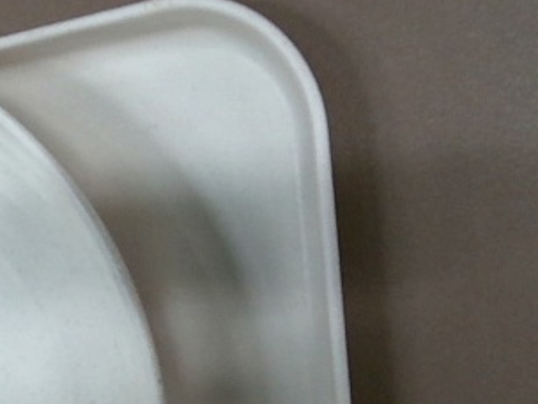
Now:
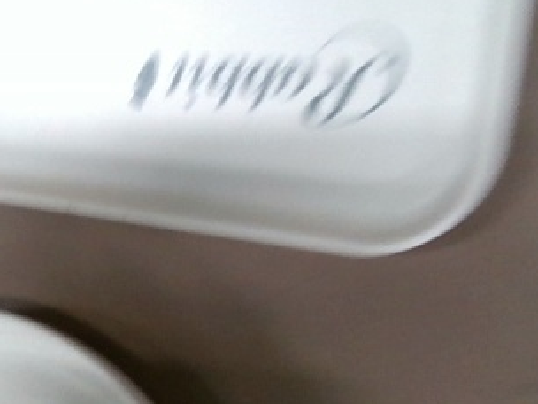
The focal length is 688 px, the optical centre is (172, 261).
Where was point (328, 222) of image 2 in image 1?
out of view
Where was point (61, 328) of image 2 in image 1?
out of view
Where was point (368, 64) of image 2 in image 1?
out of view
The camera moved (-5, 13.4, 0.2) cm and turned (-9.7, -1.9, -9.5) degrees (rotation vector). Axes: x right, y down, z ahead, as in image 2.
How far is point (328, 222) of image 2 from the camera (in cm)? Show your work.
In image 1: out of view, so can't triangulate
Depth by eye ≈ 20.3 cm
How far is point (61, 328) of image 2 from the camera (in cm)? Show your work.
In image 1: out of view, so can't triangulate
Depth by eye ≈ 26.5 cm
